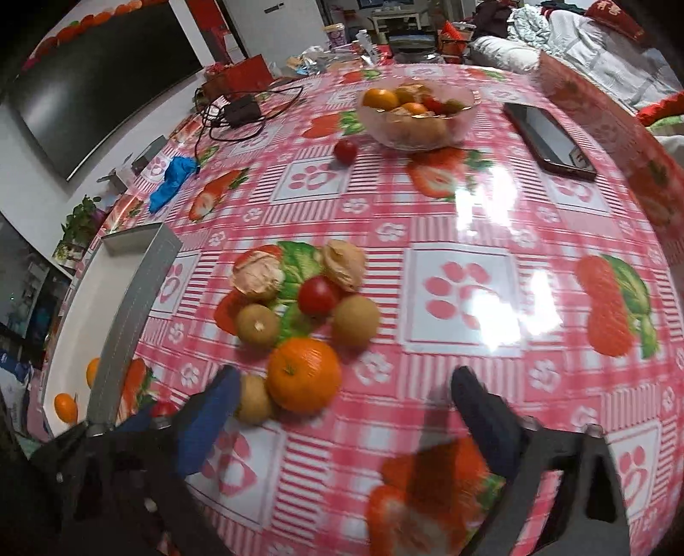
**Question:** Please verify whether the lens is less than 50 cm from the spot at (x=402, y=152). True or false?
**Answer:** True.

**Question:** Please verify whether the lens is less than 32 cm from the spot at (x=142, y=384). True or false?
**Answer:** True.

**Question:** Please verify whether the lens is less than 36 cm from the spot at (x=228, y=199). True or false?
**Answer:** True.

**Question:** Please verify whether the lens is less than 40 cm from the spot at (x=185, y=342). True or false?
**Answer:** True.

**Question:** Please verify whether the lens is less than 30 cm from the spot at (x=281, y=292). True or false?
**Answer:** True.

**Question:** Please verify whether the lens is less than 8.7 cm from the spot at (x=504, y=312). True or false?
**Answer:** False.

